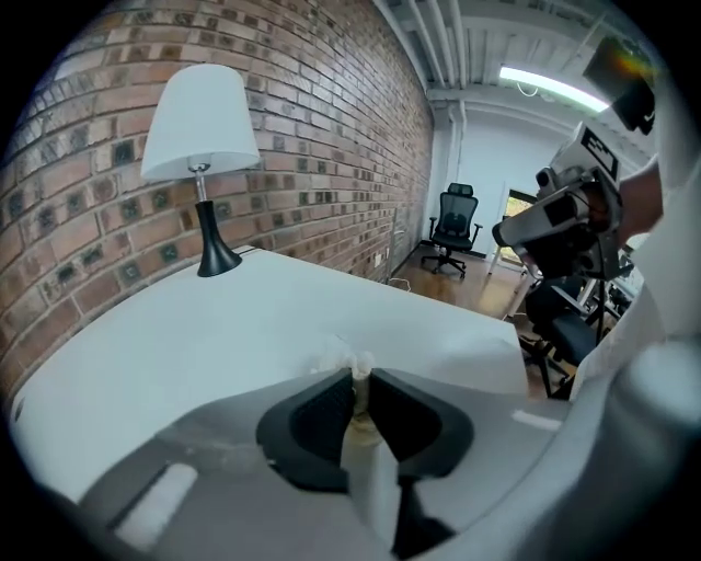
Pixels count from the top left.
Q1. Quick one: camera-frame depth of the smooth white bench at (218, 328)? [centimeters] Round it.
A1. Roughly 15 cm.

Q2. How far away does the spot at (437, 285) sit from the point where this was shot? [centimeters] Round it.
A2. About 182 cm.

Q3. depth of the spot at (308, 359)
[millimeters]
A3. It's about 132 mm away.

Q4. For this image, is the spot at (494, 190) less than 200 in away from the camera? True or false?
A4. True.

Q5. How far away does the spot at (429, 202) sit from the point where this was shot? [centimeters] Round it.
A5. Its depth is about 260 cm.

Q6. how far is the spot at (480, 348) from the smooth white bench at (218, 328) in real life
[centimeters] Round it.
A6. It's about 28 cm.

